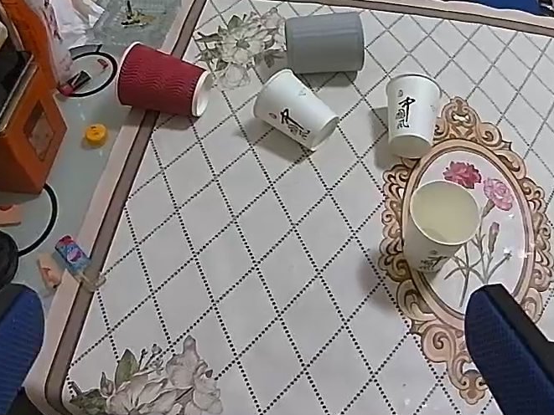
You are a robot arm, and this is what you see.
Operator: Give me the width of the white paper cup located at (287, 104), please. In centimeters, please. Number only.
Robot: 6.0
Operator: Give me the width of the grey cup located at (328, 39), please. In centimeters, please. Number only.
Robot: 10.5
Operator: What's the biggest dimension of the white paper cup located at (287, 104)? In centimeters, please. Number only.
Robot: 9.6
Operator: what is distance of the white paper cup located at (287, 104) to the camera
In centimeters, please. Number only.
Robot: 61.2
